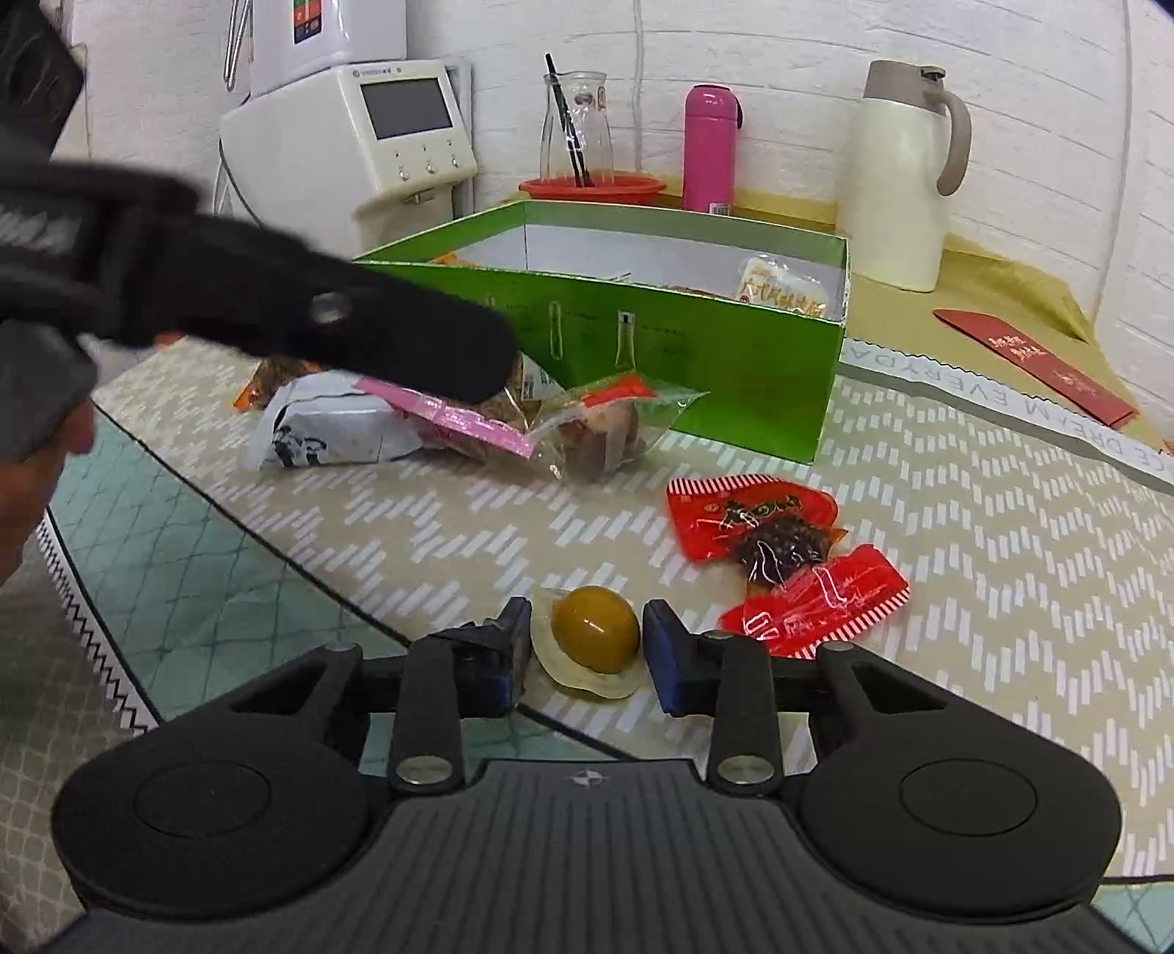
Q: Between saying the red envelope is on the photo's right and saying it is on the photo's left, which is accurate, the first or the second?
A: The first.
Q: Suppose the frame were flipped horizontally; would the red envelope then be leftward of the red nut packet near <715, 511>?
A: Yes.
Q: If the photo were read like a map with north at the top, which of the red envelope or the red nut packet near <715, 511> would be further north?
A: The red envelope.
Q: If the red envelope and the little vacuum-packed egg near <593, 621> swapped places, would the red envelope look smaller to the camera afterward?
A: No.
